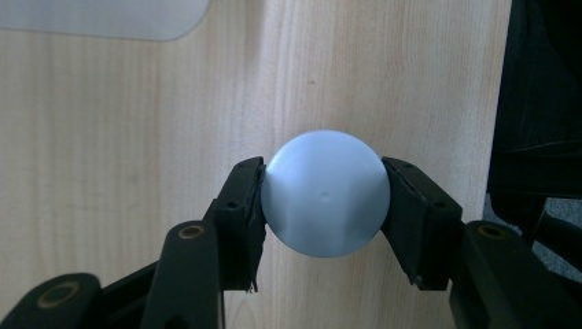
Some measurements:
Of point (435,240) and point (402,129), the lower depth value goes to point (435,240).
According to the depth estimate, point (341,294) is 17.1 centimeters from the camera.
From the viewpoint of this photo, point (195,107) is 16.6 centimeters away.
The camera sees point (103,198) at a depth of 17.5 centimeters.
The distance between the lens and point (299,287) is 17.2 centimeters.
